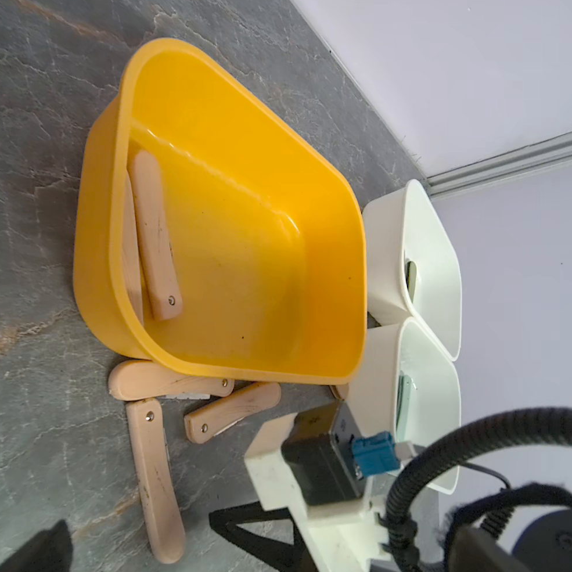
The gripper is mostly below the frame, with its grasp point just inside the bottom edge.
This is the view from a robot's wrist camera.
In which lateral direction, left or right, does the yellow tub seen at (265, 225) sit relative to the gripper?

right

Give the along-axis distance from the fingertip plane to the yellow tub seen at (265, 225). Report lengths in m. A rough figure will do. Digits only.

0.29

